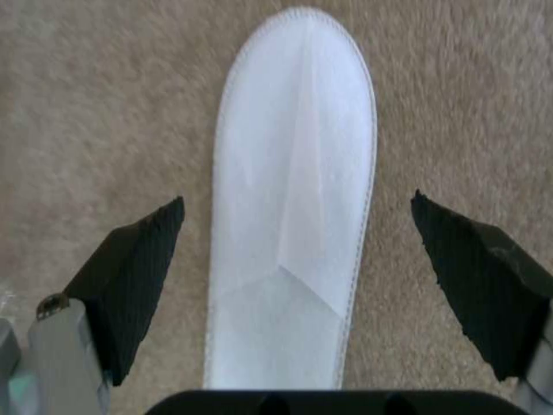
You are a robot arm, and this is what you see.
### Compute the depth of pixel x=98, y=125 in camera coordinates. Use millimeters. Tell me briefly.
The distance from the camera to pixel x=98, y=125 is 219 mm.

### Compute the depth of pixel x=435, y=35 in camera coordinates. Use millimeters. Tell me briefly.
The distance from the camera to pixel x=435, y=35 is 198 mm.

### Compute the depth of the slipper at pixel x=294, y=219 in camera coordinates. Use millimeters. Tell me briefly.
The distance from the camera to the slipper at pixel x=294, y=219 is 180 mm.

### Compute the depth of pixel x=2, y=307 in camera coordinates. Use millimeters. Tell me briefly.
The distance from the camera to pixel x=2, y=307 is 211 mm.

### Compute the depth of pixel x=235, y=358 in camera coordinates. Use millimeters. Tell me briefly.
The distance from the camera to pixel x=235, y=358 is 181 mm.

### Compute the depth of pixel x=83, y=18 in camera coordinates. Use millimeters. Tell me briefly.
The distance from the camera to pixel x=83, y=18 is 231 mm.

